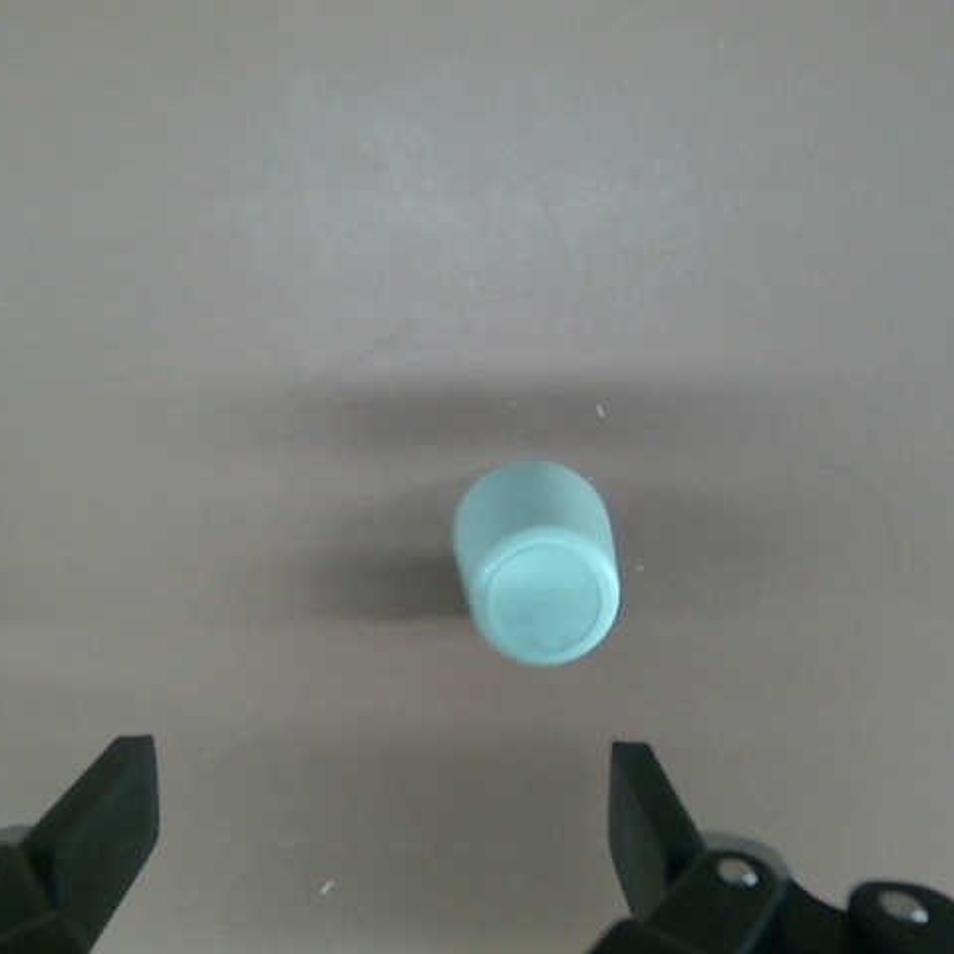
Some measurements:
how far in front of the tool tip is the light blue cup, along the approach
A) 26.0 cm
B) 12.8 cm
B

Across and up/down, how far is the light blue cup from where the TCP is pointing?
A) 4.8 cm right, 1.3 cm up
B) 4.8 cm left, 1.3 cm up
A

